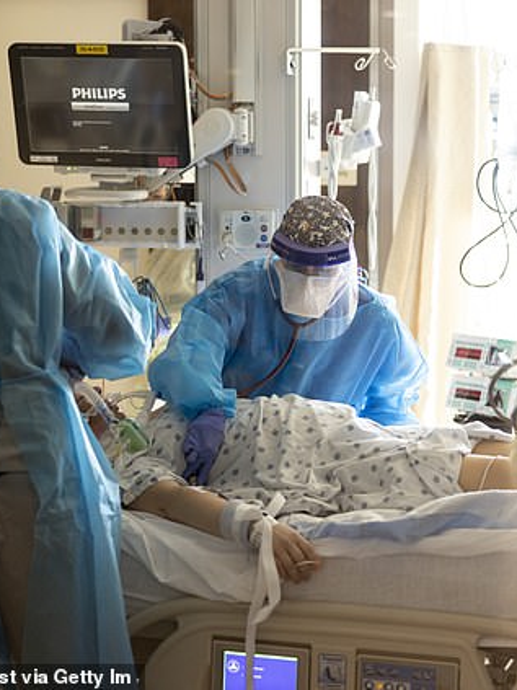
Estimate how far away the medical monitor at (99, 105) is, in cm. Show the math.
Endpoints: (13, 105), (191, 105)
Physical size ≈ 34.5 cm
Size in the image = 191 - 13 = 178 px
Focal length ≈ 1180 px
Distance = focal length * physical size / size in the image = 1180 * 34.5 / 178 = 228.7 cm
